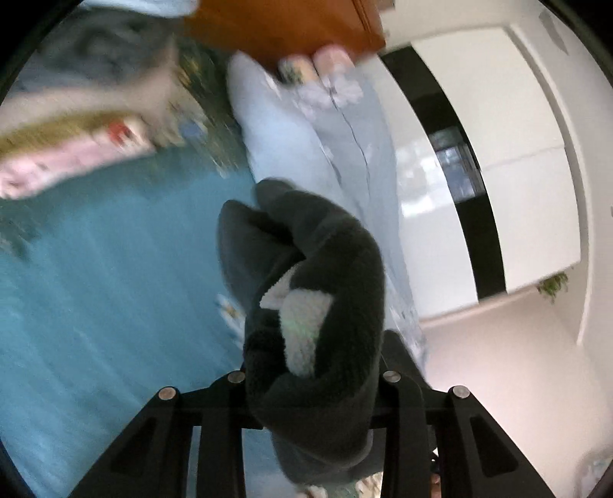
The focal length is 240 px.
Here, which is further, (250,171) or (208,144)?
(250,171)

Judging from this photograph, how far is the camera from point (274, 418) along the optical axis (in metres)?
0.06

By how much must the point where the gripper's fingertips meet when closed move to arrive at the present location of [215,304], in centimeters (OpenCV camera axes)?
(-14.0, 2.4, 20.1)

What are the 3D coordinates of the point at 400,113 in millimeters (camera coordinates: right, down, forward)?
(605, -1005, 1227)

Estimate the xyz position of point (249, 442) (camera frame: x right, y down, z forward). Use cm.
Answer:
(-9.2, 27.4, 28.2)

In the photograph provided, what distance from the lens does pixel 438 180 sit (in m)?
1.34

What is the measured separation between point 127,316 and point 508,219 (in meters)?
1.99

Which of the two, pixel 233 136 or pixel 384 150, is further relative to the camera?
pixel 384 150

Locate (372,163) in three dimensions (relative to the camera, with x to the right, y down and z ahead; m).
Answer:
(0.250, -0.404, 0.843)

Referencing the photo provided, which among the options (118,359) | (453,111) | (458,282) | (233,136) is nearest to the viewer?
(118,359)

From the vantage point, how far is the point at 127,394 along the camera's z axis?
0.17 m

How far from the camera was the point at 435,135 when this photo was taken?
121.2cm

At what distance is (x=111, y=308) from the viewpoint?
195mm

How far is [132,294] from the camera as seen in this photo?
8.85 inches

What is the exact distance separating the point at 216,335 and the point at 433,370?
264.0cm

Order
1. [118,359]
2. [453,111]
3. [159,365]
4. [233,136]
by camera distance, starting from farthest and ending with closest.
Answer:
[453,111], [233,136], [159,365], [118,359]

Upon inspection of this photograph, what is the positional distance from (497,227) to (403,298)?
0.95 meters

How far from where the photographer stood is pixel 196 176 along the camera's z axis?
36.7 centimetres

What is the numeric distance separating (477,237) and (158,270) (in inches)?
71.54

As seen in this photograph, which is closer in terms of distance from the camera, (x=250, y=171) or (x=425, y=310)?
(x=250, y=171)

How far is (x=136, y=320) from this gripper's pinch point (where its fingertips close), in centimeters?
22.5

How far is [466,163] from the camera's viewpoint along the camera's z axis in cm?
121.0

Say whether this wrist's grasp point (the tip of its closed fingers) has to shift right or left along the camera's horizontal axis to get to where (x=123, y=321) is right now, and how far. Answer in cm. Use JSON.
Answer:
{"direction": "left", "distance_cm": 21.4}

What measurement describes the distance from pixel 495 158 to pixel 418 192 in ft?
2.17

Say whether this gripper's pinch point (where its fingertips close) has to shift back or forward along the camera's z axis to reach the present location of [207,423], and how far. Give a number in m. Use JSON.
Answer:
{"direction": "back", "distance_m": 0.075}

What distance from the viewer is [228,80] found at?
1.385 feet

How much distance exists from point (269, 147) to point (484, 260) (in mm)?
1719
